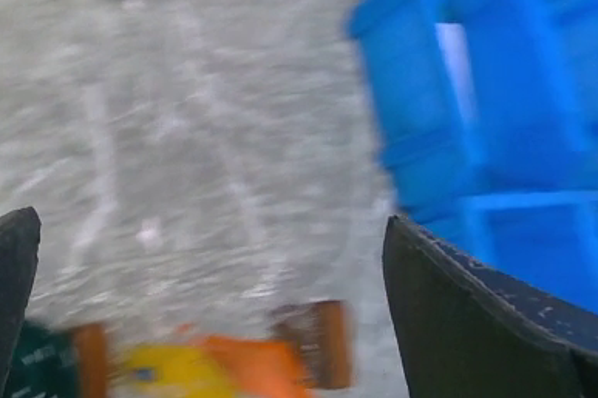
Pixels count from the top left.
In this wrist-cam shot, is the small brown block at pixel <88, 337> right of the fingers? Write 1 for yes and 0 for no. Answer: 0
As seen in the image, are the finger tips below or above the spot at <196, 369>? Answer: above
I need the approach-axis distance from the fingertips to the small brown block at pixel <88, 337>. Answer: 0.056 meters
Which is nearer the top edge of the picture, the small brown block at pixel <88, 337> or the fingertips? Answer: the fingertips
